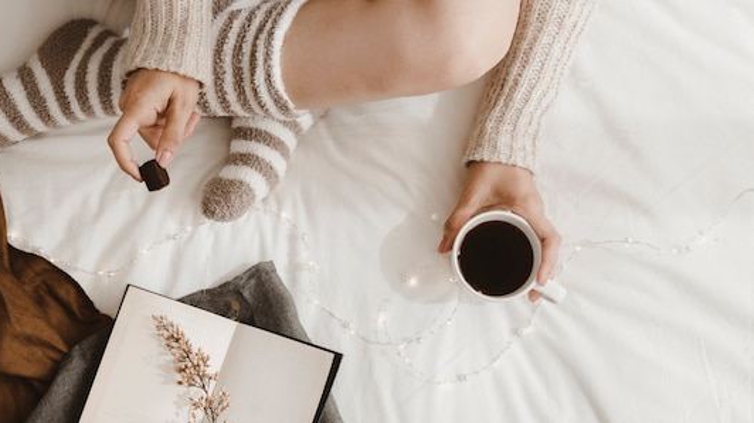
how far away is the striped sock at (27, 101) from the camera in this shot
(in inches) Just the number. 43.7
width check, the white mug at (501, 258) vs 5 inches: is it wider No.
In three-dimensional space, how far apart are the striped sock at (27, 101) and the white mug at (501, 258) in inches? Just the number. 21.2
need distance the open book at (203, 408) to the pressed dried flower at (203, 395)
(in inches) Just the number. 0.5
